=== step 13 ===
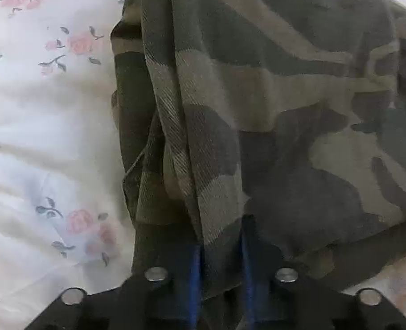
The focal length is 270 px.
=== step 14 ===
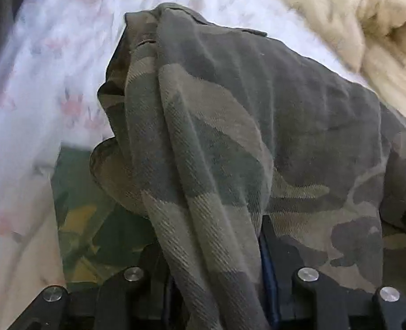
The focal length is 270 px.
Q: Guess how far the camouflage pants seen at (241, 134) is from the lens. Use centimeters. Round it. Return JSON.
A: {"answer_cm": 10}
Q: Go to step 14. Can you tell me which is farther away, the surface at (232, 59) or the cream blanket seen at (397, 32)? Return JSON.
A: {"answer": "cream blanket seen at (397, 32)"}
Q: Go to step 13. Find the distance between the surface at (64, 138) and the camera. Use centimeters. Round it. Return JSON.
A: {"answer_cm": 15}
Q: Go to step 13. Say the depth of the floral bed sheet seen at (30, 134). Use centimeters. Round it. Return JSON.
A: {"answer_cm": 15}
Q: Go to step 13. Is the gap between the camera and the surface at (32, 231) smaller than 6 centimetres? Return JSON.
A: {"answer": false}
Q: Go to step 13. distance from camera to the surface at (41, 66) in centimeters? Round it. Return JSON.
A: {"answer_cm": 16}
